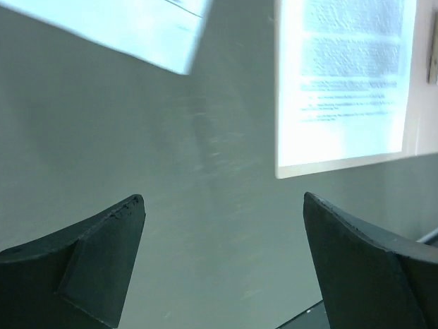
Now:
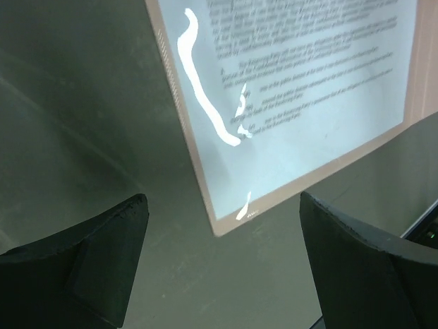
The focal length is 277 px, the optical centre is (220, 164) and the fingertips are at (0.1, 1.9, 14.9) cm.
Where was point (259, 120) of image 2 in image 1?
[314, 114]
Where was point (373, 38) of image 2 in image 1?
[382, 89]
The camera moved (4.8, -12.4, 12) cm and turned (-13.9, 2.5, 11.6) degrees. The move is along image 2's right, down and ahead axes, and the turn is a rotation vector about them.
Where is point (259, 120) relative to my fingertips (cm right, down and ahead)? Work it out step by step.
Match in image 1: (314, 114)
Lens distortion: small
Corrected for the turn = (314, 114) rotated by (13.9, -2.5, -11.6) degrees = (288, 23)
Disparity in y = 23 − 120 = -97 px
Pixels from centre = 23 − 164 = -141 px
Depth = (focal length × move down − pixels from centre × move ahead) / disparity = (277 × (-12.4) − (-141) × 12) / (-97) = (-3434.8 − (-1692)) / (-97) = -1742.8 / (-97) = 18.0 cm
Right of the camera = (x − centre x) × depth / focal length = (259 − 220) × 18.0 / 277 = 2.5 cm
Down from the camera = (y − centre y) × depth / focal length = (120 − 164) × 18.0 / 277 = -2.9 cm
Offset = (right, down, depth) − fingertips = (2.5, -2.9, 18.0) − (0.1, 1.9, 14.9) = (2.4, -4.8, 3.1) cm
Would closing now pinch that exact spot? no
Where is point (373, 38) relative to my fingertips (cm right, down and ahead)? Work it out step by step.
Match in image 1: (382, 89)
Lens distortion: small
Corrected for the turn = (382, 89) rotated by (13.9, -2.5, -11.6) degrees = (357, -21)
Disparity in y = -21 − 38 = -59 px
Pixels from centre = -21 − 164 = -185 px
Depth = (focal length × move down − pixels from centre × move ahead) / disparity = (277 × (-12.4) − (-185) × 12) / (-59) = (-3434.8 − (-2220)) / (-59) = -1214.8 / (-59) = 20.6 cm
Right of the camera ≈ 11.6 cm
Down from the camera ≈ -9.5 cm
Offset = (right, down, depth) − fingertips = (11.6, -9.5, 20.6) − (0.1, 1.9, 14.9) = (11.5, -11.4, 5.7) cm
Would closing now pinch that exact spot? no
